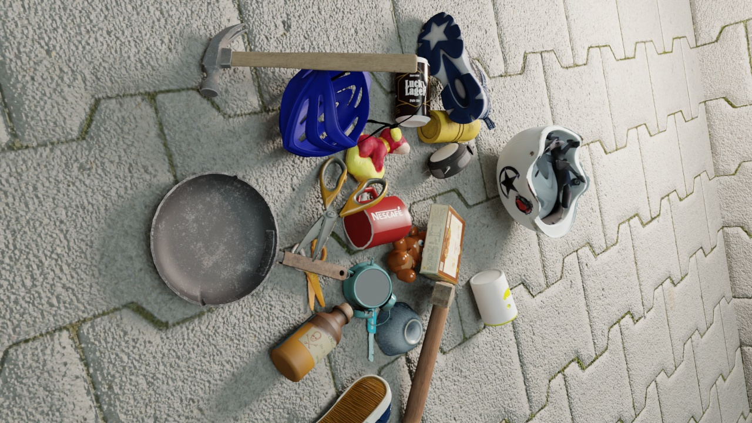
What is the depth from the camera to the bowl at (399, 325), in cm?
105.8
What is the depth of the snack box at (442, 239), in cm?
111.7
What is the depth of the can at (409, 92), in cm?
109.6
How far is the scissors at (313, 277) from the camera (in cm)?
94.1
